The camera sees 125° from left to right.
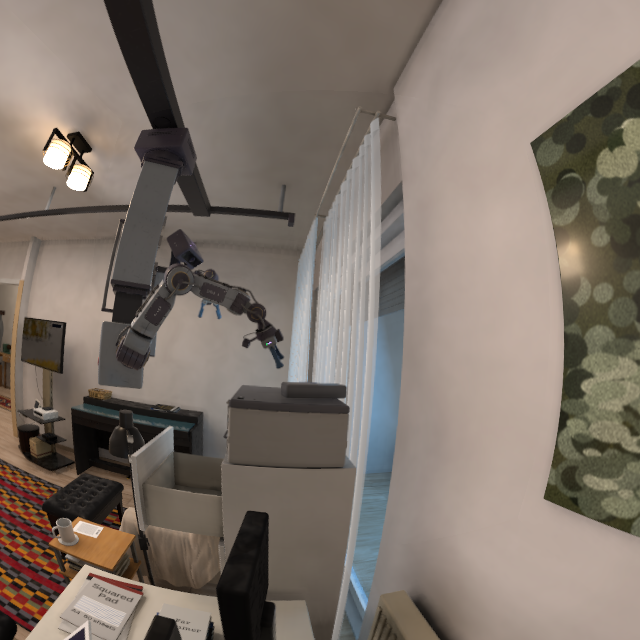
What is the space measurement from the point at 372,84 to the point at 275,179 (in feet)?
3.263

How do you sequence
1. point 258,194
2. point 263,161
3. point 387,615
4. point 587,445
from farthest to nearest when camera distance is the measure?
point 258,194 > point 263,161 > point 387,615 > point 587,445

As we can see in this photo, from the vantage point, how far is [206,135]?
1.317 metres

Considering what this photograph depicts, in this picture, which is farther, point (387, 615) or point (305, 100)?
point (305, 100)

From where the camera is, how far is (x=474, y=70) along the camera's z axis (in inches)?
17.57

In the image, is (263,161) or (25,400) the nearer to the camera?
(263,161)

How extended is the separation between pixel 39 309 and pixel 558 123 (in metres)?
4.581

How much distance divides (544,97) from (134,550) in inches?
81.94

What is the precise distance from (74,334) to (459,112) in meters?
3.944

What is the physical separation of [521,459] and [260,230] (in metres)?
2.719

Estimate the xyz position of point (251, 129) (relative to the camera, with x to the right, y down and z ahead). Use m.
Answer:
(-0.363, -1.010, 1.294)

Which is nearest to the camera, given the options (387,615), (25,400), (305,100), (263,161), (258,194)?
(387,615)

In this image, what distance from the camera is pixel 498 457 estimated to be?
0.395 m

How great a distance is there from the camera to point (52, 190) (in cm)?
152.3

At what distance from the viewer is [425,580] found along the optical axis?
47.4cm

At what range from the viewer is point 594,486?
0.193 m

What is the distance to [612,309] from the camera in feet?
0.708

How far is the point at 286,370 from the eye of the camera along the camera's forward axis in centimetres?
304.7

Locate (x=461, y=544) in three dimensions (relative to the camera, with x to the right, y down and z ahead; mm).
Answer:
(282, 447, 413)

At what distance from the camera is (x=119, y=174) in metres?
1.580

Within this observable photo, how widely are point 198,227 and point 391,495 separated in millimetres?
2739

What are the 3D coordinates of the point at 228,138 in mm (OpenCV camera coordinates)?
(-510, -1012, 1359)

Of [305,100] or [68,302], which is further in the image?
[68,302]
